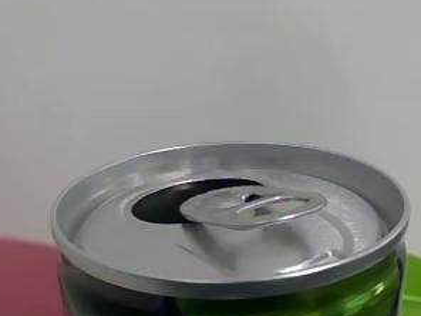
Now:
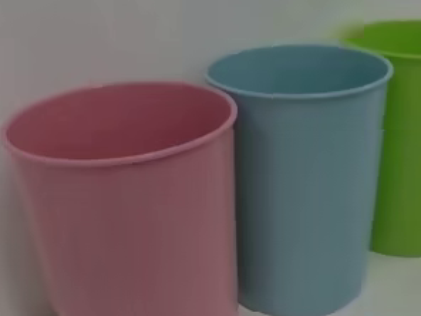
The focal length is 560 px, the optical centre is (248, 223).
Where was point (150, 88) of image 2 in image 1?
[56, 257]
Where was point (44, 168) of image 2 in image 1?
out of view
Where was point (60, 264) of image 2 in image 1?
out of view
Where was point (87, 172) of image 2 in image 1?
out of view
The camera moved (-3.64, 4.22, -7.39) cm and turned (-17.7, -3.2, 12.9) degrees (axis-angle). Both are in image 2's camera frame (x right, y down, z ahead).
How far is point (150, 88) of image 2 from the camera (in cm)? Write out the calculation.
Same point in image 1: (56, 257)
Lens distortion: small
Corrected for the turn = (56, 257) rotated by (17.7, 3.2, -12.9) degrees = (80, 123)
Shift in x = 80 - 150 = -70 px
Pixels from centre = 80 - 248 = -168 px
Depth = (focal length * move right - pixels from centre * move ahead) / shift = (560 * (-3.64) - (-168) * (-7.39)) / (-70) = (-2038.4 - 1241.52) / (-70) = -3279.92 / (-70) = 46.9 cm
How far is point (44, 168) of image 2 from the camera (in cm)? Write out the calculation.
Same point in image 1: out of view, so can't triangulate
Depth ~ 34.0 cm
